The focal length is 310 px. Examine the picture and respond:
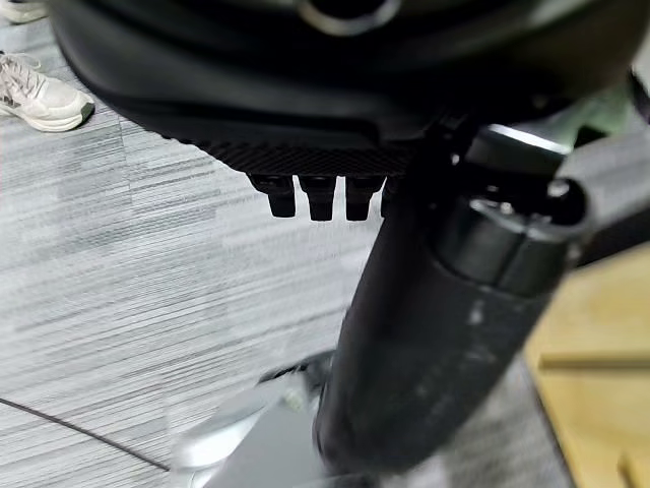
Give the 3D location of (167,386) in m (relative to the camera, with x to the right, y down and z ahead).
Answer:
(-0.309, 0.230, 0.545)

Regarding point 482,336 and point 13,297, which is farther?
point 13,297

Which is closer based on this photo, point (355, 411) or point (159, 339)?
point (355, 411)

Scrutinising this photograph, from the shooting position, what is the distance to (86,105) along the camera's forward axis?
2.385 feet

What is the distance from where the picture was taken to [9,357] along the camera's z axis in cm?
53.8

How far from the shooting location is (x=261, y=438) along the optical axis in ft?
0.601

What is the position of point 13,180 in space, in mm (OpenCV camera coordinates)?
(-708, -165, 651)

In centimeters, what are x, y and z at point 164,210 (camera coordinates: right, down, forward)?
(-37.8, -9.7, 65.5)

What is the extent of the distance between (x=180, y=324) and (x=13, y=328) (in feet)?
0.982

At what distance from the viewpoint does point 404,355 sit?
6.4 centimetres

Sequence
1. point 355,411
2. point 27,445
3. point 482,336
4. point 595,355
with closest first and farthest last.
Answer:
point 482,336 → point 355,411 → point 595,355 → point 27,445

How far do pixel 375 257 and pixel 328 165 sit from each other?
0.107 ft

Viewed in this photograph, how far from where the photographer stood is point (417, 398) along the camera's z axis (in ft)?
0.218

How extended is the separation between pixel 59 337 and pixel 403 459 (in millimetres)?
722

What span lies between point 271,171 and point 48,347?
0.709 meters

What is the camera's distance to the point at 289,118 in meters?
0.058

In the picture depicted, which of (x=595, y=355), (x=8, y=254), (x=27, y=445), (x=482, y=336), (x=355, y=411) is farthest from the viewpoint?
(x=8, y=254)

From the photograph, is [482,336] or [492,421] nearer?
[482,336]

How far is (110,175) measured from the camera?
2.209 ft

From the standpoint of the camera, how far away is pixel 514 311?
0.052 meters

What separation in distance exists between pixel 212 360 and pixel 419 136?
60.0cm

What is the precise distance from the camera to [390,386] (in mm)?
69

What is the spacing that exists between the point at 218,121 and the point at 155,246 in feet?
2.199
